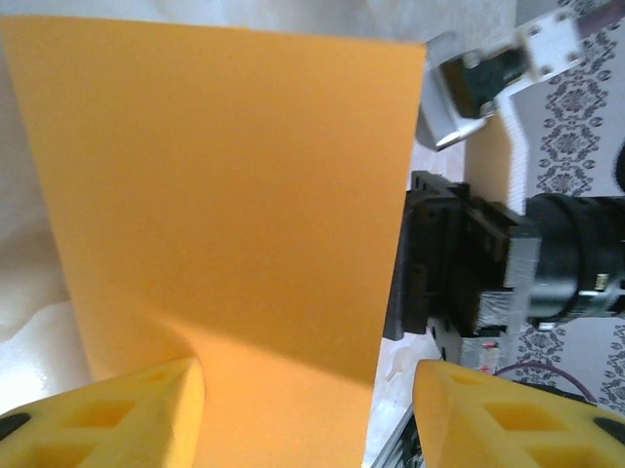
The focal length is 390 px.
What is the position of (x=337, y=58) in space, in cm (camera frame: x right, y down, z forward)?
(0.5, -3.0, 6.3)

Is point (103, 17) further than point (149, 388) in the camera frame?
Yes

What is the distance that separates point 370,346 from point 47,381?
4.05 inches

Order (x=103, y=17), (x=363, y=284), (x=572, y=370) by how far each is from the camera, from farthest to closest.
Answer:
1. (x=572, y=370)
2. (x=103, y=17)
3. (x=363, y=284)

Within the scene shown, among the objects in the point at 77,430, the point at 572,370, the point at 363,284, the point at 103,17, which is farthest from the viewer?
the point at 572,370

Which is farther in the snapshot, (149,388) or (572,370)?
(572,370)

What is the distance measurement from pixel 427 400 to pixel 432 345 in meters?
0.356

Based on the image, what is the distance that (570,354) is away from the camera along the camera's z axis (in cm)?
66.4

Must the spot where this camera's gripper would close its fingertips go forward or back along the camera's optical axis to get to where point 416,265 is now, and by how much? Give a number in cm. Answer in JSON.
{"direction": "forward", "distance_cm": 7.1}

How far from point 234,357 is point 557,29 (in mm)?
148

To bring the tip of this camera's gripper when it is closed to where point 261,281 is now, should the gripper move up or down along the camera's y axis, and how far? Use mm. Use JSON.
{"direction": "up", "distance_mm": 25}

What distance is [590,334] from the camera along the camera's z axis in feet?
2.072

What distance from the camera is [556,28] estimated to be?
130 mm

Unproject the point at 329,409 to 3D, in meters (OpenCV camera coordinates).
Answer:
(0.006, 0.043, 0.096)

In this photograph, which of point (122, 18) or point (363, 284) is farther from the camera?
point (122, 18)

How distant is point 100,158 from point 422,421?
9.0 cm

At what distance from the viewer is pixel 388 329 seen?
17.2 cm

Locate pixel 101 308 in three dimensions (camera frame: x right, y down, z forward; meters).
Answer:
(-0.049, 0.017, 0.091)

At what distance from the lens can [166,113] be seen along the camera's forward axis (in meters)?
0.070

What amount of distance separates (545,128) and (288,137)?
62.4cm

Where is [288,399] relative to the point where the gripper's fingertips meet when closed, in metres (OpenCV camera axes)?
(-0.005, 0.006, 0.002)

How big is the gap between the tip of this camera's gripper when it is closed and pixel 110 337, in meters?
0.050

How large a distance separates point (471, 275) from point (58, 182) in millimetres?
137

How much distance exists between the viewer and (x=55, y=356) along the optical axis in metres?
0.120

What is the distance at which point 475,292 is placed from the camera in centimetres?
14.1

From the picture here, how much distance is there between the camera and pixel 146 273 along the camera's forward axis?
85 mm

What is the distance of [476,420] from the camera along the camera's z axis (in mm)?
63
